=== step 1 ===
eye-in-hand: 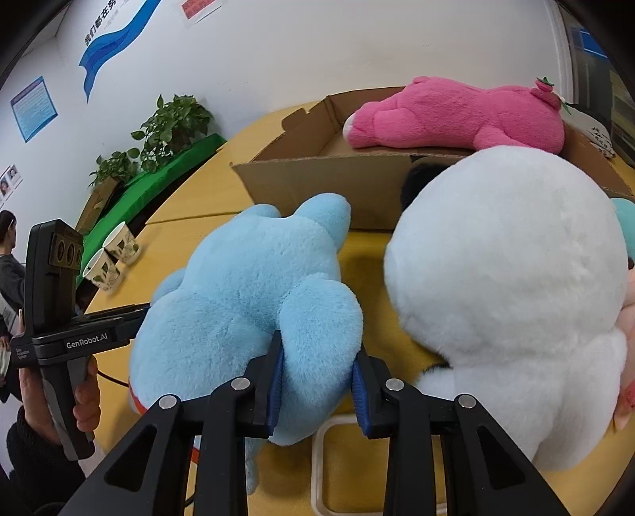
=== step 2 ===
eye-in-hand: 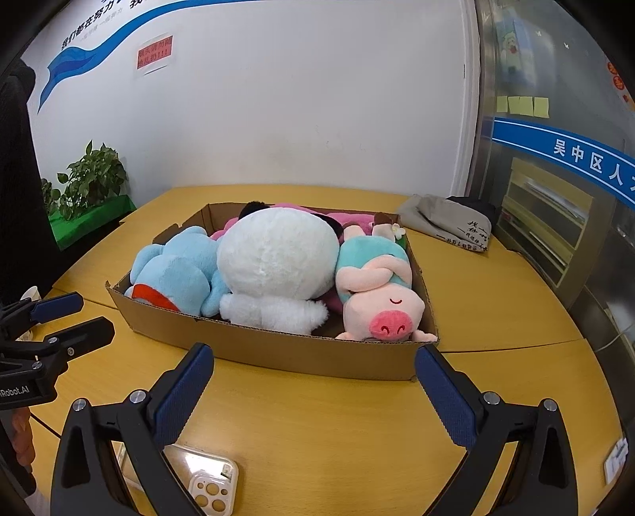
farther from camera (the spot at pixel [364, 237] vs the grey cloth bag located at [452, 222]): the grey cloth bag located at [452, 222]
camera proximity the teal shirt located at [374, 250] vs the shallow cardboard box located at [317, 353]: the shallow cardboard box
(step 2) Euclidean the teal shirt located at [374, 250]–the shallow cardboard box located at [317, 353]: 14.2 cm
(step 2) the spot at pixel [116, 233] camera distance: 60.8 cm
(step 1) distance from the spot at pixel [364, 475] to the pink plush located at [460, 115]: 38.6 cm
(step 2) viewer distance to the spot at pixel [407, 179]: 90.2 cm
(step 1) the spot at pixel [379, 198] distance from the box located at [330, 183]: 4.5 cm
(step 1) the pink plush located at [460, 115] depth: 22.6 cm
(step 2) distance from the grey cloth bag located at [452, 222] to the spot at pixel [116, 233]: 106.6 cm
